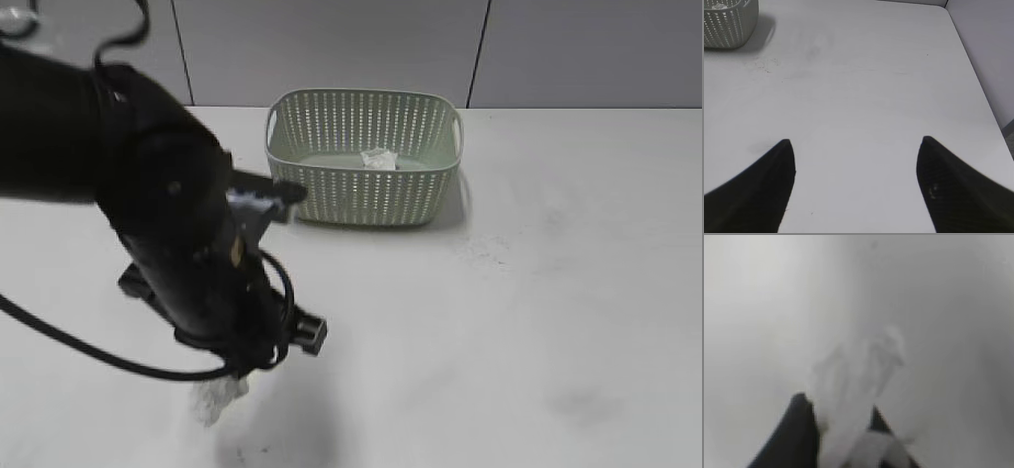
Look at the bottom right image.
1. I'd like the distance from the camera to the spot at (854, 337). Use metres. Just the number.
0.184
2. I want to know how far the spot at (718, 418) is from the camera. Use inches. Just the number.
7.5
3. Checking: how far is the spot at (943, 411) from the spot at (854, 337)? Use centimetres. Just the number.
4.7
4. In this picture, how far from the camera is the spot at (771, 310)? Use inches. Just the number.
7.0
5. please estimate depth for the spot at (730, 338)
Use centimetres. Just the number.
18.0
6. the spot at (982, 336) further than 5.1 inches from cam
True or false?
true
